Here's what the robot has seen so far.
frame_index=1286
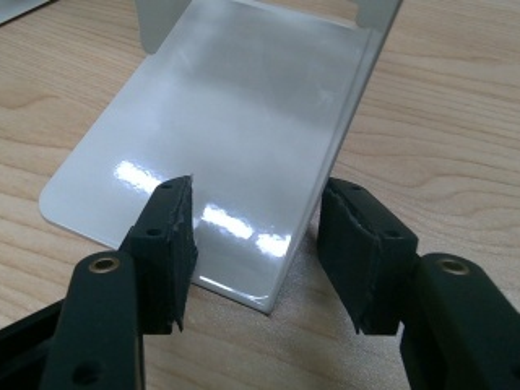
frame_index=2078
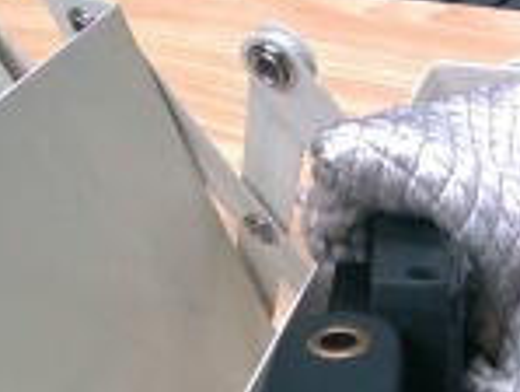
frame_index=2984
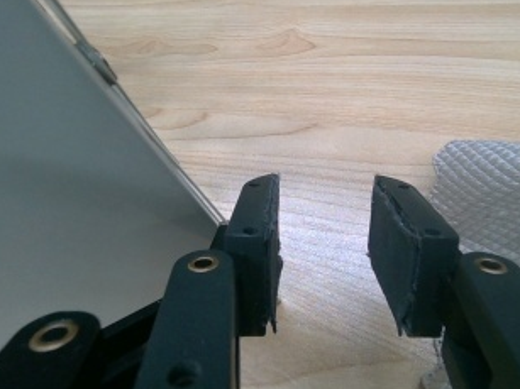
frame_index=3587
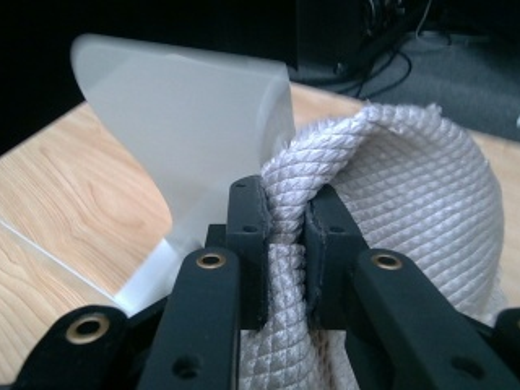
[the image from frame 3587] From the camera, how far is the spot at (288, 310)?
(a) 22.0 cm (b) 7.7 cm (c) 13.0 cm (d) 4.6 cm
(b) 7.7 cm
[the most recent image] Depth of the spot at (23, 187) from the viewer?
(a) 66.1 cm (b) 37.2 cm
(b) 37.2 cm
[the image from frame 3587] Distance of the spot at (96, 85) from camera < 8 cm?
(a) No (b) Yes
(a) No
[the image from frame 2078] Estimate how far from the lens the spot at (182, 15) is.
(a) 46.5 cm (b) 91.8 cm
(a) 46.5 cm
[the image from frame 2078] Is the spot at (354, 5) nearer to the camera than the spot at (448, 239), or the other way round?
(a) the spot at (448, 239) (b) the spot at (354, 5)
(a) the spot at (448, 239)
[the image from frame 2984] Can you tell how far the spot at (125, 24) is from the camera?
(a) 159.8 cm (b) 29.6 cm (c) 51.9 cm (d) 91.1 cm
(b) 29.6 cm
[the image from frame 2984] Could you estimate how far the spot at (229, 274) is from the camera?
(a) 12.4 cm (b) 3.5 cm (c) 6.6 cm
(c) 6.6 cm
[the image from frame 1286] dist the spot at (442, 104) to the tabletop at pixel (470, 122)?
1.2 cm.
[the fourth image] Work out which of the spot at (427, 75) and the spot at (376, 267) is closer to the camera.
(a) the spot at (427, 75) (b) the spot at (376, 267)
(b) the spot at (376, 267)
